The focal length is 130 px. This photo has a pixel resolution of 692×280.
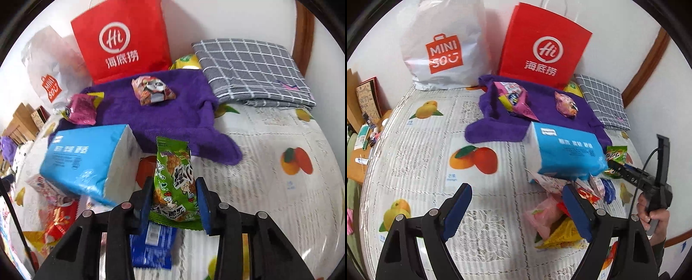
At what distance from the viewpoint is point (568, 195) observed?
3.86 inches

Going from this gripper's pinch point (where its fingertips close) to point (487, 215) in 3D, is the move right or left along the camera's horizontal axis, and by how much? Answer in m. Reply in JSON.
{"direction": "left", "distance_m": 0.041}

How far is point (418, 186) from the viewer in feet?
0.52

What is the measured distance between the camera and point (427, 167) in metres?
0.18

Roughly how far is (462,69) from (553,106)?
27.3cm

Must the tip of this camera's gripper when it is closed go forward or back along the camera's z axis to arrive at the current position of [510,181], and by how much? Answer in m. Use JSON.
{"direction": "forward", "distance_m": 0.078}

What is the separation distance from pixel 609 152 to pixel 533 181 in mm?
197

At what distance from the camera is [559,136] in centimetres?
21.2

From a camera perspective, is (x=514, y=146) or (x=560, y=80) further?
(x=560, y=80)

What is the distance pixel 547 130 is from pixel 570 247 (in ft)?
0.65

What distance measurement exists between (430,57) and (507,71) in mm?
219

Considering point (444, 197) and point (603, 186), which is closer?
point (444, 197)

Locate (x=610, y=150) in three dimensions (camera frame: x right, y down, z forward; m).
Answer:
(0.217, 0.002, 0.254)

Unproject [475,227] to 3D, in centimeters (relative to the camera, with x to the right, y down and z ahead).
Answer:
(-5.8, 10.6, 15.2)

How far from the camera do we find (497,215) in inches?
6.72

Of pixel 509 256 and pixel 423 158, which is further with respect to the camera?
pixel 423 158

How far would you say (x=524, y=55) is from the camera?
29.2 cm

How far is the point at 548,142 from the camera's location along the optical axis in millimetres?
198

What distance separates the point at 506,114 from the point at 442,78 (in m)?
0.20

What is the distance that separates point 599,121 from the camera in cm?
34.4

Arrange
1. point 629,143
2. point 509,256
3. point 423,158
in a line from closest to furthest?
point 509,256, point 423,158, point 629,143

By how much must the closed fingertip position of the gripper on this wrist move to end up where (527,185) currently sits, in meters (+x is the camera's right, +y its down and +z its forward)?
(0.016, 0.023, 0.082)

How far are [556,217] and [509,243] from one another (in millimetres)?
78

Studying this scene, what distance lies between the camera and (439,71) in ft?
0.80

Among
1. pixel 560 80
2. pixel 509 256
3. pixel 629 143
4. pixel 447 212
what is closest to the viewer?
pixel 447 212

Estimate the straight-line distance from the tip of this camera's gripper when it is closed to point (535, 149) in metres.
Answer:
0.08

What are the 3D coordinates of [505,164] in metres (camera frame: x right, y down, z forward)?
(-0.021, 0.025, 0.225)
